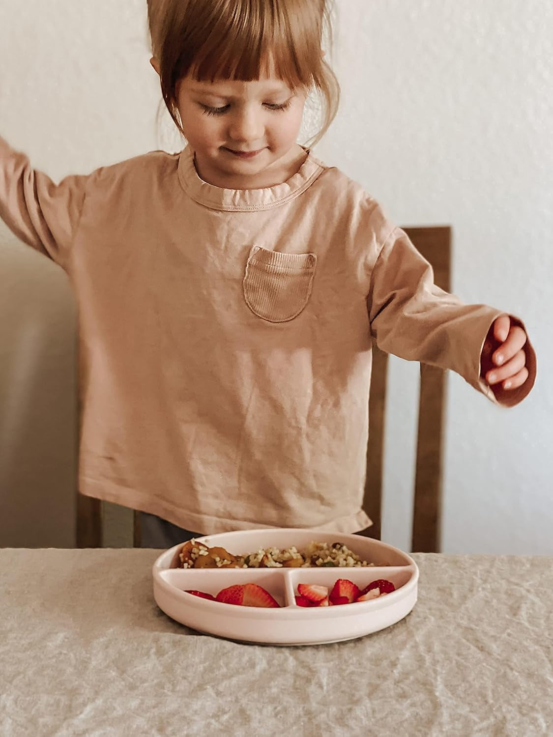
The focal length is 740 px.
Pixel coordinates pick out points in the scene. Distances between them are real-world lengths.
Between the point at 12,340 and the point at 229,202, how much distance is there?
43 centimetres

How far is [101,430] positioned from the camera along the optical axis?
3.09 feet

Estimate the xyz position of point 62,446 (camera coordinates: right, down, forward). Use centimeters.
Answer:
(-32, 12, 110)

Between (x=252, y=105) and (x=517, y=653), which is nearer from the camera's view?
(x=517, y=653)

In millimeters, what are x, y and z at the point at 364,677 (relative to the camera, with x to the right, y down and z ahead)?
(60, 209, 498)

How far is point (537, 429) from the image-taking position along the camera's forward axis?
1.06m

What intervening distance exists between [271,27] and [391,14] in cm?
32

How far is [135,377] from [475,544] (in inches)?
22.3

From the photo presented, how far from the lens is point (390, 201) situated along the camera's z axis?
101cm

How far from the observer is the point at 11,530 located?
3.64ft

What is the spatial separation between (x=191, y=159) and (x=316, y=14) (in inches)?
8.5

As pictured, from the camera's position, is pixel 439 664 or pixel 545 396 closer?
pixel 439 664

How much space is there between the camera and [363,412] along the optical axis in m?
0.91

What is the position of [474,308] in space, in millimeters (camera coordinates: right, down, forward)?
(177, -54, 660)

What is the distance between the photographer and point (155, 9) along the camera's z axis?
0.82 metres

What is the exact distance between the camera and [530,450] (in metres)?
1.06

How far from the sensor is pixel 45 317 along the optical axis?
1.07m

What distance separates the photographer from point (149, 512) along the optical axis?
939 millimetres

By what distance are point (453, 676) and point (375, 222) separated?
502 millimetres

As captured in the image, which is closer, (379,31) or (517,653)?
(517,653)

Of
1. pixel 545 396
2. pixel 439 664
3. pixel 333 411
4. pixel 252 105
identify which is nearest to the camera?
pixel 439 664

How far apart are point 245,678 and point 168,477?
449 mm

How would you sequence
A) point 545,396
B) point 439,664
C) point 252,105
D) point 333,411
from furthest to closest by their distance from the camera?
point 545,396, point 333,411, point 252,105, point 439,664
